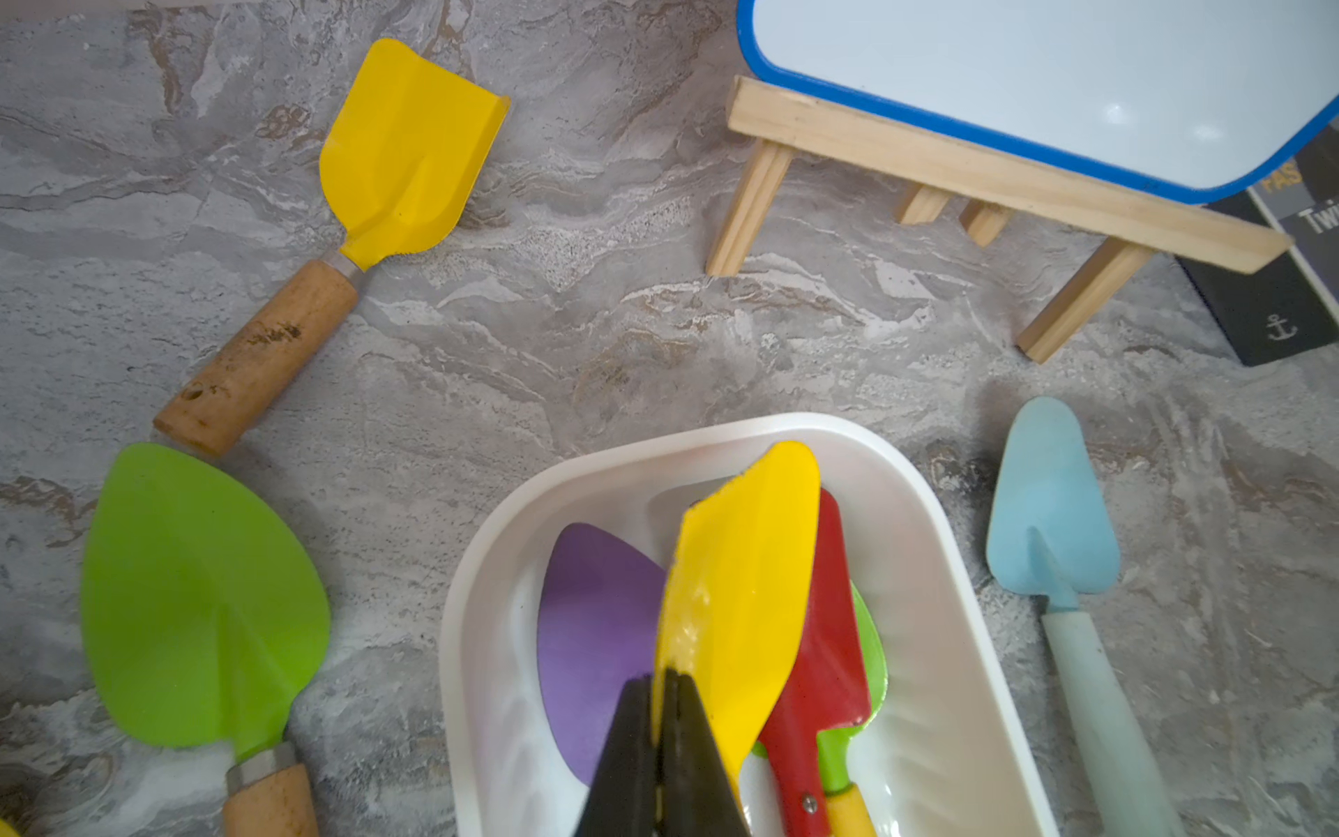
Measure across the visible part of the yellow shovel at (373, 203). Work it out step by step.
True span ≈ 17.5 cm
Edges: (234, 442), (450, 72)
Span in the image = √((450 − 234)² + (442 − 72)²) = 428 px
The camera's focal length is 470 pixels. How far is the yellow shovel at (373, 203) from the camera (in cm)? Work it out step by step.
Distance = focal length × true span / span in the image = 470 × 17.5 / 428 = 19.2 cm
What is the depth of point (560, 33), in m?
0.260
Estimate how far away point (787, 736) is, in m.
0.178
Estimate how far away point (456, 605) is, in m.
0.129
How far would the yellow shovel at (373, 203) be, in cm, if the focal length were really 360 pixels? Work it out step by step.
Distance = focal length × true span / span in the image = 360 × 17.5 / 428 = 14.7 cm
